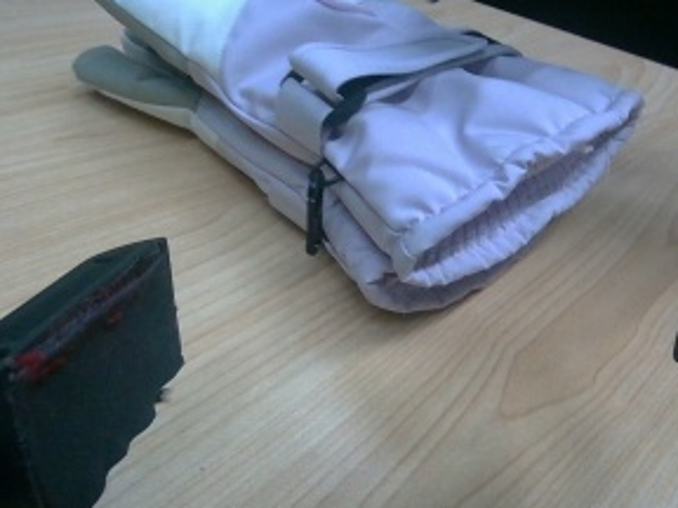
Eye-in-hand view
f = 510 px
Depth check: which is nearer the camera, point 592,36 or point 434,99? Point 434,99
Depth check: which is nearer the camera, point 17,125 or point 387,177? Point 387,177
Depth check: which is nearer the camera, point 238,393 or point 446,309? Point 238,393
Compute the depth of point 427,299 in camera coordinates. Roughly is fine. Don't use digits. Seventeen centimetres
